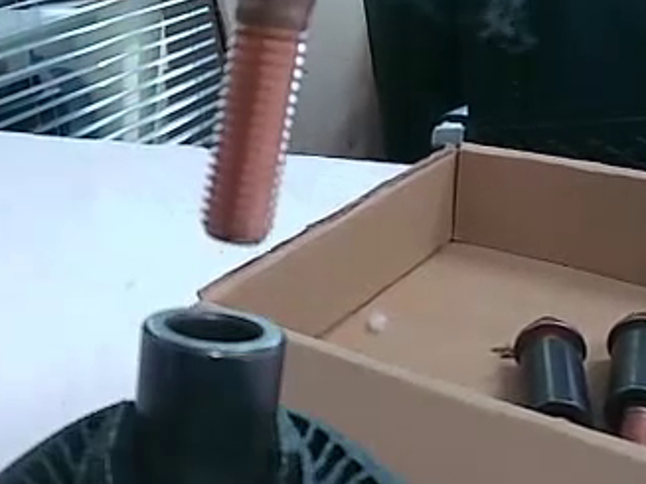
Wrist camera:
Work out how much farther pixel x=70, y=243 lies from the camera than pixel x=510, y=301 does.
[A] 0.04 meters
[B] 0.33 meters
[C] 0.09 meters
[D] 0.17 meters
C
Work out how much farther pixel x=544, y=263 lies from the camera than pixel x=386, y=447 does.
[A] 0.12 meters
[B] 0.23 meters
A
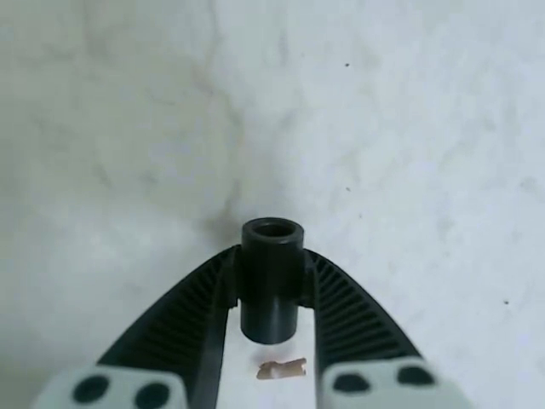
Work out how much farther pixel x=505, y=343 lies from the camera than pixel x=316, y=79 does.
[A] 0.07 meters
[B] 0.03 meters
B
Work out how much farther pixel x=11, y=358 lies from the camera than pixel x=257, y=54 does. A rough figure will do.
0.03 meters
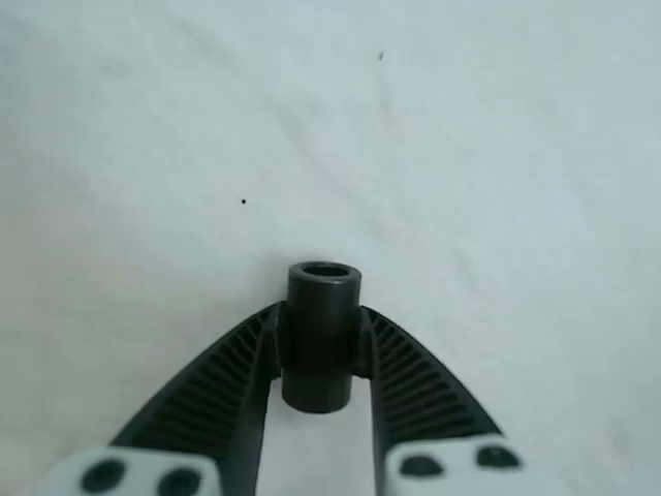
Work out how much farther pixel x=634, y=207 lies from the camera than pixel x=206, y=121 does. A rough figure will do.
0.03 meters
